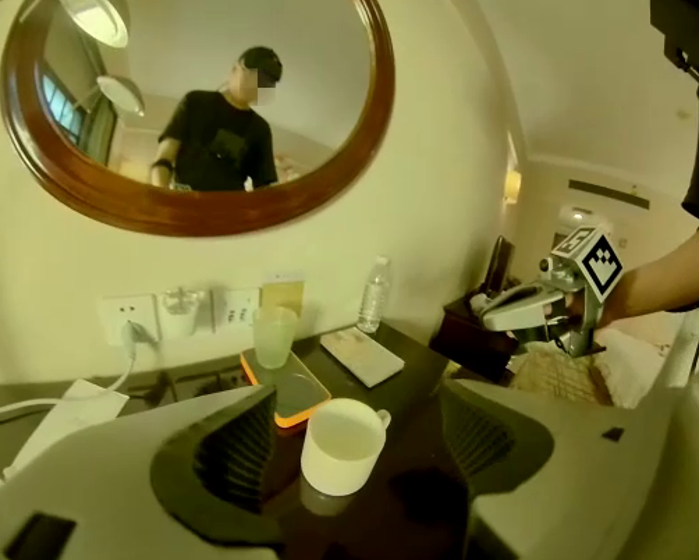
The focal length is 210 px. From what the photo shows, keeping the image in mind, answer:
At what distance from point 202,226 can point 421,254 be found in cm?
74.3

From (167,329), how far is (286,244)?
0.261 m

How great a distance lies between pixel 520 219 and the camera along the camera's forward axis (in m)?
2.964

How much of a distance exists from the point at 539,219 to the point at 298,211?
425.4 centimetres

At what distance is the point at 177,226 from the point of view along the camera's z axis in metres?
0.255

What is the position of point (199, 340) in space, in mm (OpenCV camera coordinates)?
(-282, 113, 343)

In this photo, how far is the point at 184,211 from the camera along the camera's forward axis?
25.7 cm

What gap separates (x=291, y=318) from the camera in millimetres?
373

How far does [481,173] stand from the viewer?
3.627 feet

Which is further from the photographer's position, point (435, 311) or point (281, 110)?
point (435, 311)

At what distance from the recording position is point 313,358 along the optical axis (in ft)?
1.456

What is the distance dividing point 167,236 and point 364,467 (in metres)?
0.388

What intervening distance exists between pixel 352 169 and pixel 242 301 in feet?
1.190

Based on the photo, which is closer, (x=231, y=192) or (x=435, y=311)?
(x=231, y=192)

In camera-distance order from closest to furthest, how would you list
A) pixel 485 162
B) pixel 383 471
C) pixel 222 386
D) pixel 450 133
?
pixel 383 471
pixel 222 386
pixel 450 133
pixel 485 162

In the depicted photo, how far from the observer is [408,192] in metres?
0.642

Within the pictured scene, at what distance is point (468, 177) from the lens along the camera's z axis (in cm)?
97.2

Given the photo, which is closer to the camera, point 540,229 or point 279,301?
point 279,301

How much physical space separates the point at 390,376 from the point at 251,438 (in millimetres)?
397

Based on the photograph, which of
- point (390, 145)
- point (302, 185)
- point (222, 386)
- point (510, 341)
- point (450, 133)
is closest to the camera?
point (222, 386)

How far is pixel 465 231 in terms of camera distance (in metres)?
1.141

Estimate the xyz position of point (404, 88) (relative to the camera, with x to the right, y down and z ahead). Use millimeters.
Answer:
(159, -573, 488)

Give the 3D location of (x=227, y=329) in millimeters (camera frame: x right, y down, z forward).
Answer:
(-239, 96, 377)
